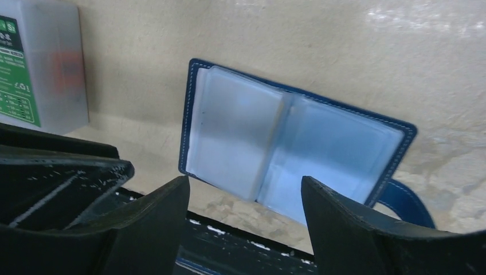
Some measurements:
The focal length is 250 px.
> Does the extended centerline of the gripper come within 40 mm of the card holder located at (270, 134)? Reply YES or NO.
YES.
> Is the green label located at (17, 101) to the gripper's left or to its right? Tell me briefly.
Hmm, left.
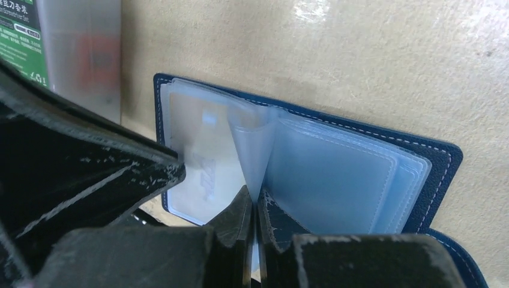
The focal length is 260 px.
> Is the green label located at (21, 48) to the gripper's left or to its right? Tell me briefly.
Hmm, left.
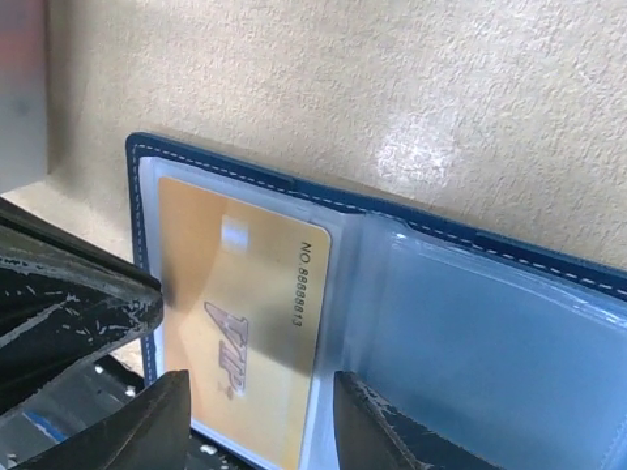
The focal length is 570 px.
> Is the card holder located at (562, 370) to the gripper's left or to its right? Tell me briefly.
Hmm, right.
